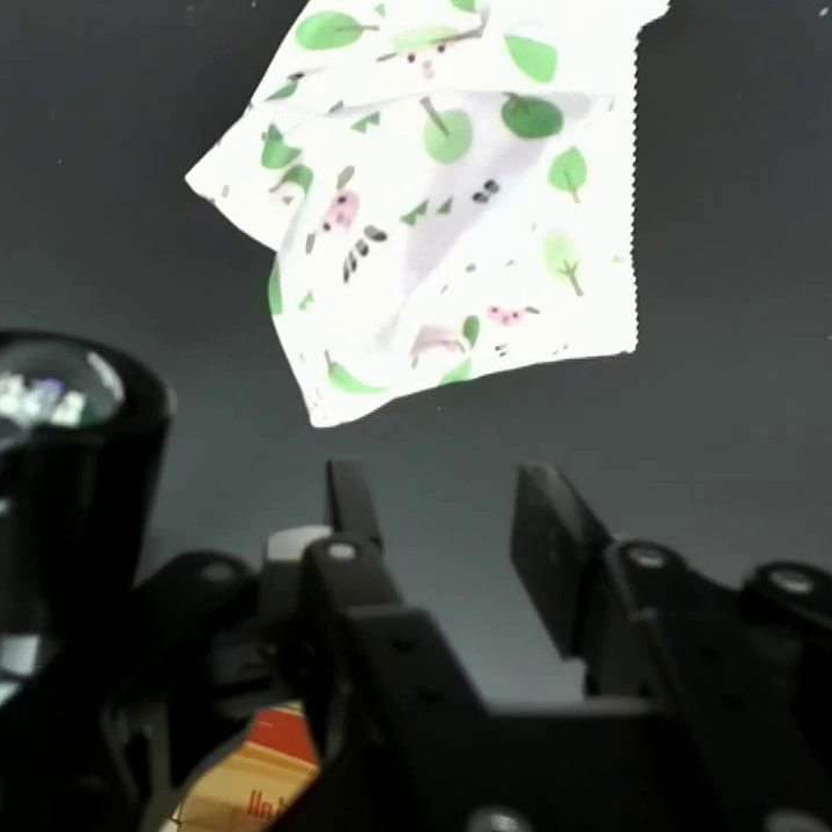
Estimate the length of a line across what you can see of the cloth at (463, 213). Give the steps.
Physical size ~ 13.2 cm
Edge pixels: (222, 213), (632, 213)
Size in pixels = 632 - 222 = 410 px
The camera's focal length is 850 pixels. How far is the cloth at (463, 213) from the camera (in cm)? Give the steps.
Depth = focal length * physical size / size in pixels = 850 * 13.2 / 410 = 27.4 cm
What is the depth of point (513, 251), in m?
0.28
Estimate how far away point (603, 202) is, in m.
0.27
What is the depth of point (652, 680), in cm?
9.7
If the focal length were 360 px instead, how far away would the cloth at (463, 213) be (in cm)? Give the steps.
Depth = focal length * physical size / size in pixels = 360 * 13.2 / 410 = 11.6 cm
